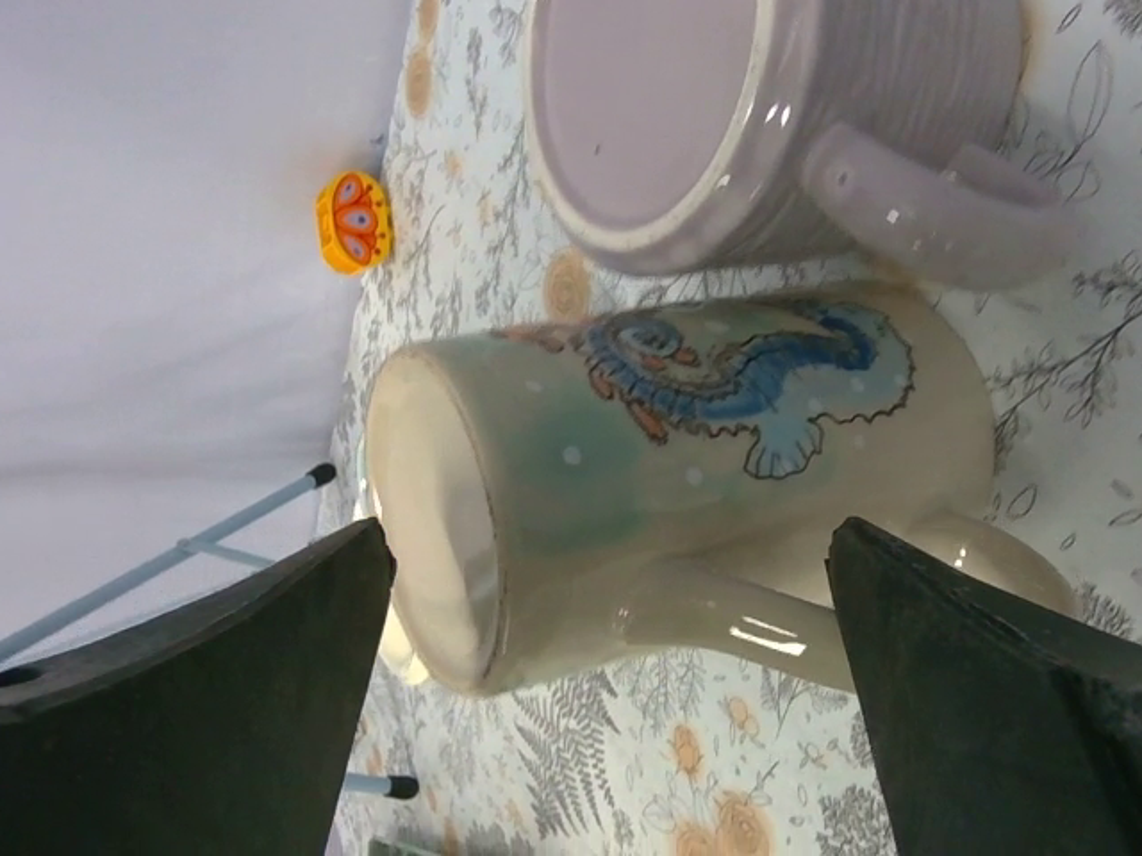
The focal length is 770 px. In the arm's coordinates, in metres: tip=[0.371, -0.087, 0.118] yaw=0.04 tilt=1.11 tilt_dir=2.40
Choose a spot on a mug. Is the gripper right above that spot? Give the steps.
Mug: pixel (759, 132)
Where the gripper would land: (608, 531)
Offset right in the picture ≈ 0.009 m
Offset up in the picture ≈ 0.075 m
Picture right, in the arm's axes = (cos(yaw), sin(yaw)) = (cos(0.04), sin(0.04)) = (0.999, 0.040)
Picture up, in the arm's axes = (-sin(yaw), cos(yaw)) = (-0.040, 0.999)
Move = offset right * picture right + offset up * picture up = 0.009 * (0.999, 0.040) + 0.075 * (-0.040, 0.999) = (0.006, 0.075) m
New position = tip + move = (0.371, -0.087) + (0.006, 0.075) = (0.377, -0.012) m
Length of the move = sqrt(0.006^2 + 0.075^2) = 0.075 m
Lined up (within 0.02 m)? 0.075 >= 0.02, so no
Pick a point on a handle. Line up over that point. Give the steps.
Handle: pixel (969, 223)
Where the gripper would land: (608, 531)
Offset right in the picture ≈ 0.038 m
Offset up in the picture ≈ 0.057 m
Picture right, in the arm's axes = (cos(yaw), sin(yaw)) = (cos(0.04), sin(0.04)) = (0.999, 0.040)
Picture up, in the arm's axes = (-sin(yaw), cos(yaw)) = (-0.040, 0.999)
Move = offset right * picture right + offset up * picture up = 0.038 * (0.999, 0.040) + 0.057 * (-0.040, 0.999) = (0.036, 0.058) m
New position = tip + move = (0.371, -0.087) + (0.036, 0.058) = (0.407, -0.029) m
Length of the move = sqrt(0.036^2 + 0.058^2) = 0.068 m
Lined up before moving (within 0.02 m)? 0.068 >= 0.02, so no
